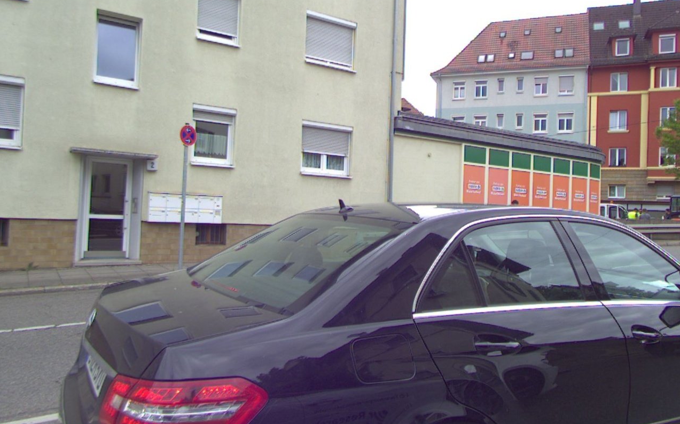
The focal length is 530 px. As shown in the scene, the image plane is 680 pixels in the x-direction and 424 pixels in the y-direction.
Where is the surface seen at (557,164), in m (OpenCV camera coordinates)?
(8.34, -1.76, 20.04)

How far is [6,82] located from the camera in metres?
10.6

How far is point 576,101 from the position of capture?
48223mm

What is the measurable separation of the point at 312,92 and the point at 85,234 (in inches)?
265

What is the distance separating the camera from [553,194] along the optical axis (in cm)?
1990

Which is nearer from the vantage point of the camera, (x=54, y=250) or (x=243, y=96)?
(x=54, y=250)

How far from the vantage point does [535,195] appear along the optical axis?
19351mm

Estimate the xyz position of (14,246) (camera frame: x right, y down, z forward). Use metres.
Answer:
(-6.56, 0.68, 10.69)

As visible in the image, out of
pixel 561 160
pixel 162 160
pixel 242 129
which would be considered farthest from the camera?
pixel 561 160

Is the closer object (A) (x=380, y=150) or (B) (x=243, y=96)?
(B) (x=243, y=96)

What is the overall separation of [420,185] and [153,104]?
27.2ft

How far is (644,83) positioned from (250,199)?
4538 cm

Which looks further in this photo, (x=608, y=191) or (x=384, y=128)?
(x=608, y=191)

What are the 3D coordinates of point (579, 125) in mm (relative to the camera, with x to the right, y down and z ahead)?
(22075, -7721, 48100)

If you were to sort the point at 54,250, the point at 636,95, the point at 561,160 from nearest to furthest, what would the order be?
the point at 54,250 → the point at 561,160 → the point at 636,95

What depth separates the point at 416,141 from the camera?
16273 mm

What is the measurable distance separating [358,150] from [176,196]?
5381 millimetres

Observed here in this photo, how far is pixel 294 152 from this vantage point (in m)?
14.0

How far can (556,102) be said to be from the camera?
160 feet

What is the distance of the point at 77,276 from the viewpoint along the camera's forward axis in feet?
31.7

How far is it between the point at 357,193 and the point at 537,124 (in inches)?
1571

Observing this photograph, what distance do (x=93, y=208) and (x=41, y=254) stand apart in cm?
310

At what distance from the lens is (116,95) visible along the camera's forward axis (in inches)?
456
